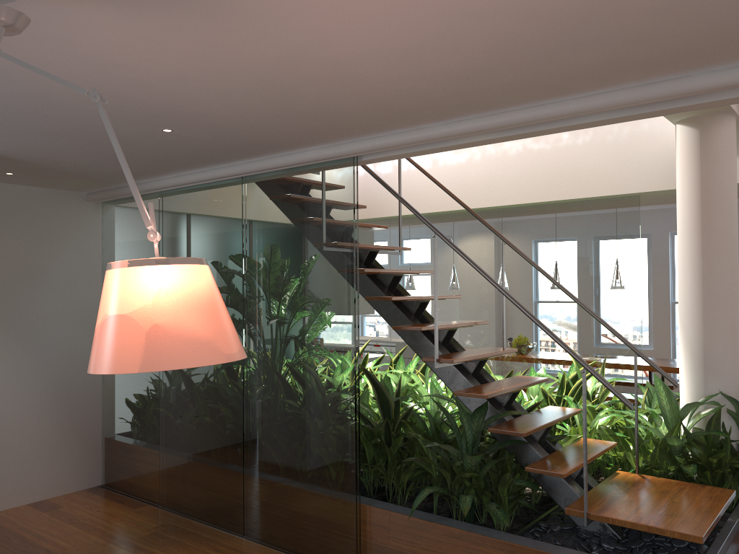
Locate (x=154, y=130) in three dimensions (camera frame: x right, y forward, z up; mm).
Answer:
(-1054, 3142, 717)

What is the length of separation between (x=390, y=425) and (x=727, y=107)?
266 cm

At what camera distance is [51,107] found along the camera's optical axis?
272 centimetres

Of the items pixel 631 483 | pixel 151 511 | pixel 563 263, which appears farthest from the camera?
pixel 563 263

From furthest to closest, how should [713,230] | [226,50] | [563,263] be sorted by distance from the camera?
1. [563,263]
2. [713,230]
3. [226,50]

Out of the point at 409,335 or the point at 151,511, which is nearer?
the point at 409,335

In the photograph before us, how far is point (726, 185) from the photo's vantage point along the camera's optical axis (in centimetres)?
375

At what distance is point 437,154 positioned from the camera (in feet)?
19.3

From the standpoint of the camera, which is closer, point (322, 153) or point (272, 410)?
point (322, 153)

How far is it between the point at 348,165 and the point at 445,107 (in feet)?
2.84

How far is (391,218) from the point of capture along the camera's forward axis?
6.40 metres

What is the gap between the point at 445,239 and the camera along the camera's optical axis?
338cm

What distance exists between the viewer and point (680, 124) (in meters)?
3.90

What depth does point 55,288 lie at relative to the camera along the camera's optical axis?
489 cm

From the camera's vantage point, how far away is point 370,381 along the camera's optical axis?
3994 millimetres

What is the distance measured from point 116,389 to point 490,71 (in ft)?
13.1

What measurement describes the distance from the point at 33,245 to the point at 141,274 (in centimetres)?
396

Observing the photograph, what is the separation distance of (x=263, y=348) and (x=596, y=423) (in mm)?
2148

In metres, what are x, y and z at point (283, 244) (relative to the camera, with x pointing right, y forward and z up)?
(-0.51, 3.82, 0.20)

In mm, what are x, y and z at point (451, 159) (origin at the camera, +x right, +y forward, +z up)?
(743, 5806, 1064)

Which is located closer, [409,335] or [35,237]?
[409,335]

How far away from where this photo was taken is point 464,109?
9.21 feet

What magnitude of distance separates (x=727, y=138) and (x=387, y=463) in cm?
280
